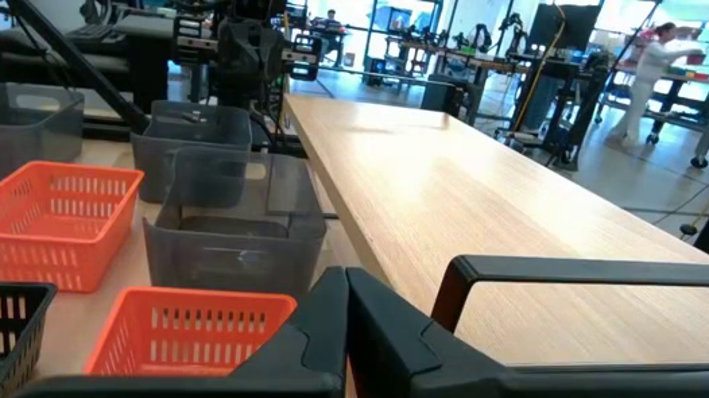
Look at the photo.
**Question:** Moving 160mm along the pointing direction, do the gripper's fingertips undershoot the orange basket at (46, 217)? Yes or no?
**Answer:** Yes.

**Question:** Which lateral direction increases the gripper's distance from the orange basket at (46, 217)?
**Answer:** Right.

